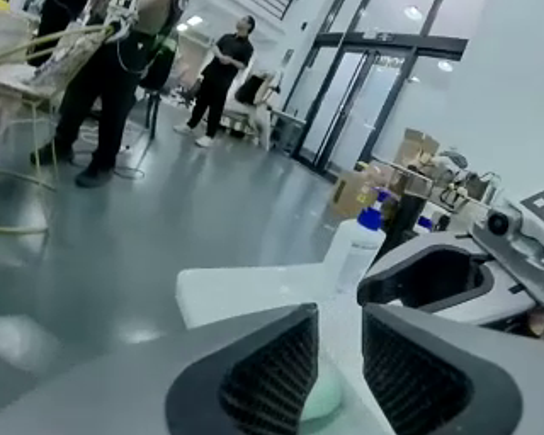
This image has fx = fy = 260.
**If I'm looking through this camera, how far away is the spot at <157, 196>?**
about 151.6 cm

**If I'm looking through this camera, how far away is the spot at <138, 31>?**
about 97.0 cm

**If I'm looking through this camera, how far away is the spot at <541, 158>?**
about 145.1 cm

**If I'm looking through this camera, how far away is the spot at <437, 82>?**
about 253.1 cm

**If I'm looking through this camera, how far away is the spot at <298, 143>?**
about 452.8 cm

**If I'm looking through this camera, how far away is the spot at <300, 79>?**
about 468.2 cm

